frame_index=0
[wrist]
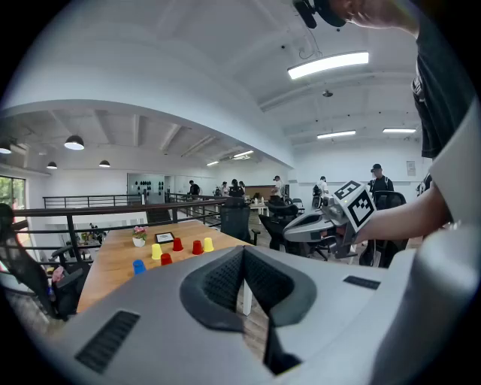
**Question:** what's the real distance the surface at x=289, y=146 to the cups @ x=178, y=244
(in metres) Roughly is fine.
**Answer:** Approx. 4.8 meters

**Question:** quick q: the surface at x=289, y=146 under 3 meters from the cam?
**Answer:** No

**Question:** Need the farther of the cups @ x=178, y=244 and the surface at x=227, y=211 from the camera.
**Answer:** The surface at x=227, y=211

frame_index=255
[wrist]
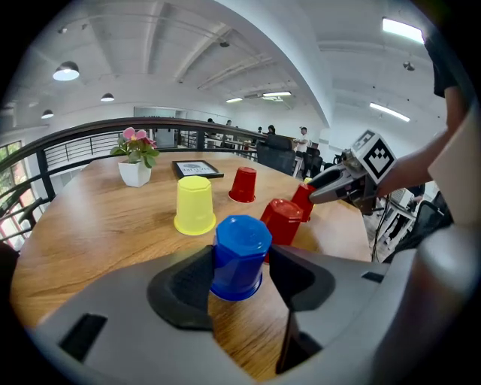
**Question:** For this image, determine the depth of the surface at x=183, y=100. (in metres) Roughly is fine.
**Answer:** Approx. 4.0 meters

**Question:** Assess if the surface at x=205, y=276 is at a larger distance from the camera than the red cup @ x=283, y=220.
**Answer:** No

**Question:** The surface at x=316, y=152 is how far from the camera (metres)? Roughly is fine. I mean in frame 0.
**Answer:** Approx. 4.1 meters

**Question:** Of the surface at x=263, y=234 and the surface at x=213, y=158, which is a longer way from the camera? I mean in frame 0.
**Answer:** The surface at x=213, y=158

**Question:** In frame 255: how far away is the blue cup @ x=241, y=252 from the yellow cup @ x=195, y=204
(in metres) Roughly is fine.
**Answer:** Approx. 0.1 meters

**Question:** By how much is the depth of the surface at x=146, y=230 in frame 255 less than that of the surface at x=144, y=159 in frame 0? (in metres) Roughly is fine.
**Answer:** 4.3 meters

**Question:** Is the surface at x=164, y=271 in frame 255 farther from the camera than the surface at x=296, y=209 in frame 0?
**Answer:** No

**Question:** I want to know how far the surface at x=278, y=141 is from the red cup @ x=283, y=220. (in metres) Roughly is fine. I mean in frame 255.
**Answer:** Approx. 1.4 meters

